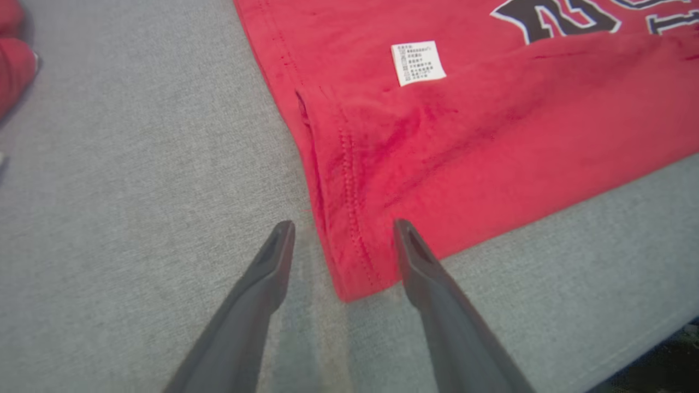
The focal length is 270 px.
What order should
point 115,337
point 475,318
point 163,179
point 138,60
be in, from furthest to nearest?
1. point 138,60
2. point 163,179
3. point 115,337
4. point 475,318

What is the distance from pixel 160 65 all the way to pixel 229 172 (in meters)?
0.087

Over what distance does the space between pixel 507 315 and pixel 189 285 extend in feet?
0.448

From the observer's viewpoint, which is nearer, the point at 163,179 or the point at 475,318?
the point at 475,318

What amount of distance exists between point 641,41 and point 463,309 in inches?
7.89

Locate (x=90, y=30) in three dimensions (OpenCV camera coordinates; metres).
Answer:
(-0.175, -0.118, 0.168)

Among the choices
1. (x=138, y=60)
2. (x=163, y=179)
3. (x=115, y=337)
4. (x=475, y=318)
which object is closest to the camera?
(x=475, y=318)

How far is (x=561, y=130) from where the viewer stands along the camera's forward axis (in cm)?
13.5

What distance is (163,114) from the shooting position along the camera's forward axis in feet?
0.456

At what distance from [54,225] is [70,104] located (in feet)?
0.243

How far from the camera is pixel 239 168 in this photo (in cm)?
12.9

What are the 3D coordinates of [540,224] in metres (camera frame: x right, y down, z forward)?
(0.090, 0.009, 0.125)

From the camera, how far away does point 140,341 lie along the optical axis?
106 mm

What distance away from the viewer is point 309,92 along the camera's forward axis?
132 millimetres

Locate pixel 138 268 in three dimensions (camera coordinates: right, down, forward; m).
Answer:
(-0.093, 0.028, 0.114)

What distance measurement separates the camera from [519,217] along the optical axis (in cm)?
12.4

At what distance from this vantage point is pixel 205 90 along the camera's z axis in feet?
0.471

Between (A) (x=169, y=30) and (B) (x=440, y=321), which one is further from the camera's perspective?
(A) (x=169, y=30)

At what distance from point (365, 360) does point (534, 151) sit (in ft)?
0.416

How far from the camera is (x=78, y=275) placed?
113 mm

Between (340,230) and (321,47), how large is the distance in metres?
0.106

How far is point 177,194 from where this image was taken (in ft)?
0.410

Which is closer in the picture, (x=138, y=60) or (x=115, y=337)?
(x=115, y=337)
